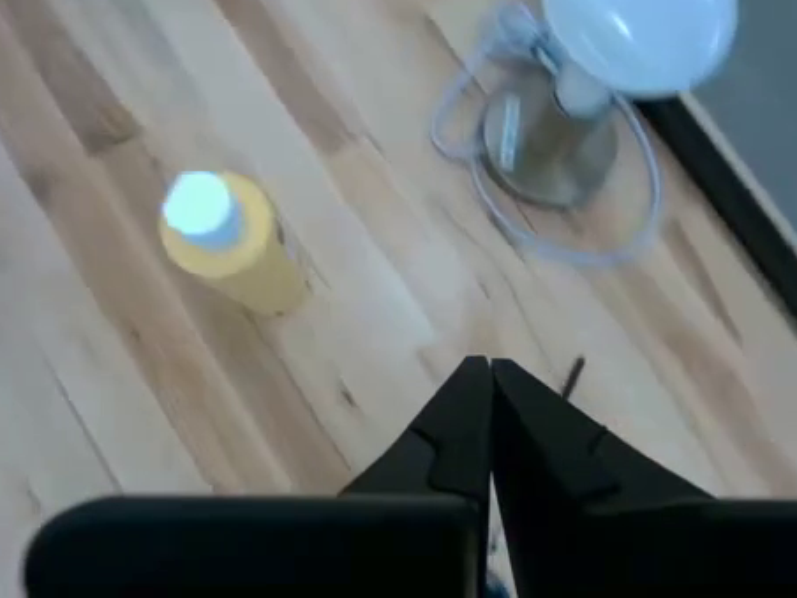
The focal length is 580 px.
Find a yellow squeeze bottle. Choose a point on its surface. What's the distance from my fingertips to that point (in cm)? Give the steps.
Where the fingertips would meet: pixel (491, 379), depth ≈ 10.9 cm
Yellow squeeze bottle: pixel (221, 233), depth ≈ 23.4 cm
Ahead = object depth − fingertip depth = 23.4 − 10.9 = 12.5 cm
Right of the fingertips ≈ -9.8 cm
Down from the fingertips ≈ -3.8 cm
Total distance = √(ahead² + right² + down²) = √(12.5² + (-9.8)² + (-3.8)²) = 16.3 cm
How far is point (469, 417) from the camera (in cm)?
7.8
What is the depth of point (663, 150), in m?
0.44
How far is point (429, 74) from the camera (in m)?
0.43
